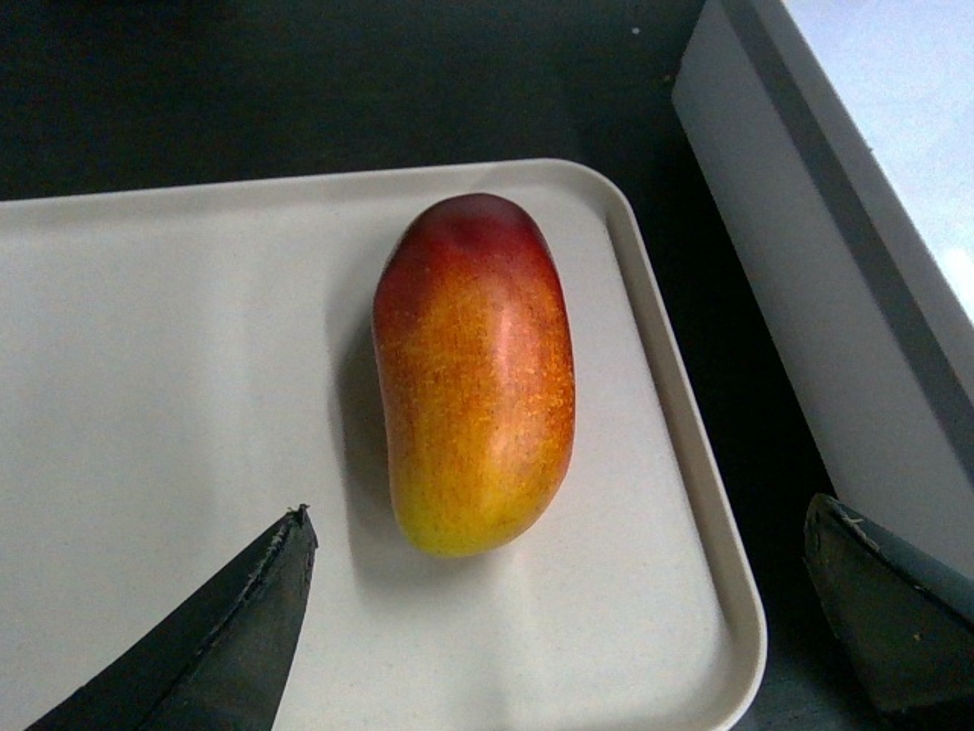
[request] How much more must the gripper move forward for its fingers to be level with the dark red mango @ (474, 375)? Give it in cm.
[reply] The dark red mango @ (474, 375) is 6.4 centimetres ahead.
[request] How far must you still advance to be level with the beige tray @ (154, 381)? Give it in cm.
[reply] The beige tray @ (154, 381) is 10.9 centimetres ahead.
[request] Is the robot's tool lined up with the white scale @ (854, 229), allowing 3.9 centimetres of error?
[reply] no
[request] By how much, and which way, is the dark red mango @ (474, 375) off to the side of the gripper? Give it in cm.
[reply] Probably 1.6 centimetres to the left.
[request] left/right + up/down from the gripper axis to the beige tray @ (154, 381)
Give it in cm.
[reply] To center the beige tray @ (154, 381) on the tool axis, the gripper moves 13.1 centimetres to the left and 3.9 centimetres down.
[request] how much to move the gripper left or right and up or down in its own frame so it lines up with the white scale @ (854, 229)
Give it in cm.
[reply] Aligning the claw with the white scale @ (854, 229) in the gripper's own frame takes 8.2 centimetres to the right and 2.4 centimetres up.
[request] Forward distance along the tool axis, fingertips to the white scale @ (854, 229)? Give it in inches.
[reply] 3.1 inches forward.
